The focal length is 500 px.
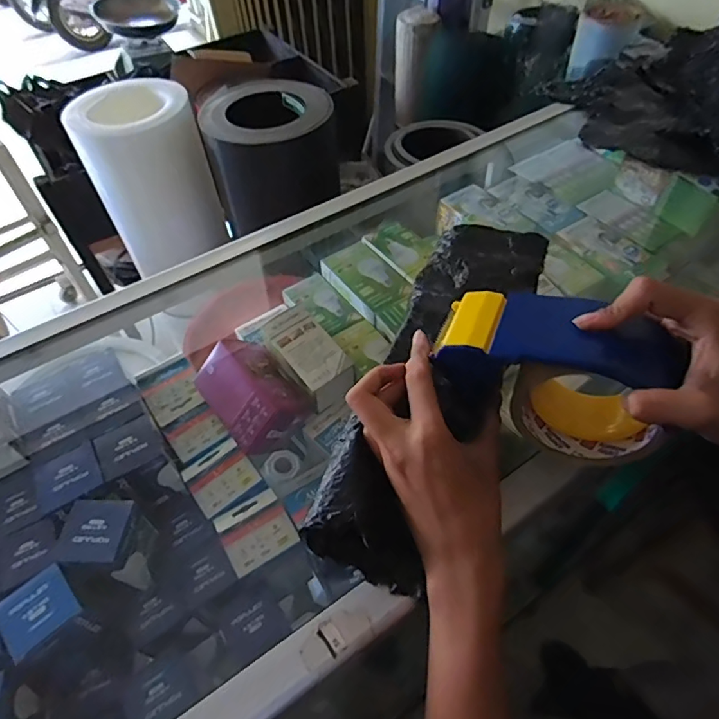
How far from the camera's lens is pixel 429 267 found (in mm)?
439

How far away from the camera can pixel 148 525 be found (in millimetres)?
437

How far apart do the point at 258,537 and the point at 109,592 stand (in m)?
0.136

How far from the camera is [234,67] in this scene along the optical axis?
52.76 inches

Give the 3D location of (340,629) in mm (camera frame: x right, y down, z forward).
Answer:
(-11, 160, 297)

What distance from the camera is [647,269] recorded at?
587 mm

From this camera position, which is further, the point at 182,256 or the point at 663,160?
the point at 182,256

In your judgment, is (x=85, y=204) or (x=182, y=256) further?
(x=85, y=204)

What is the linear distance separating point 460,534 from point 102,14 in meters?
1.897

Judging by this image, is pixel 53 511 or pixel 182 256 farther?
pixel 182 256

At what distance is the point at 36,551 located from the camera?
0.415 m

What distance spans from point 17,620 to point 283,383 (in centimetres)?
29.0

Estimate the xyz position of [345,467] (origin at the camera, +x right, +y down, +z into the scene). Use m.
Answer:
(-0.009, 0.067, 0.311)

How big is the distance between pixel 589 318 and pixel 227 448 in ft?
1.191

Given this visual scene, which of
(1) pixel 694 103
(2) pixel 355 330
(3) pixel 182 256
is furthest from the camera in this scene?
(3) pixel 182 256

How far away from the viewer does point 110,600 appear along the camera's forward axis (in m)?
0.442

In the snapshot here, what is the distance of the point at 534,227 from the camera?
2.104 ft

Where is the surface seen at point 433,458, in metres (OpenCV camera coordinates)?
(0.041, 0.054, 0.277)

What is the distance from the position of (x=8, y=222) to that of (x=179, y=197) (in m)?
1.095

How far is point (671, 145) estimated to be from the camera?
607 mm

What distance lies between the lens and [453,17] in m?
1.513

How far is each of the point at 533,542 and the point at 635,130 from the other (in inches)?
40.68

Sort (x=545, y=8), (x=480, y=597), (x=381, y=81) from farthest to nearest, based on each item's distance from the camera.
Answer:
(x=381, y=81) → (x=545, y=8) → (x=480, y=597)
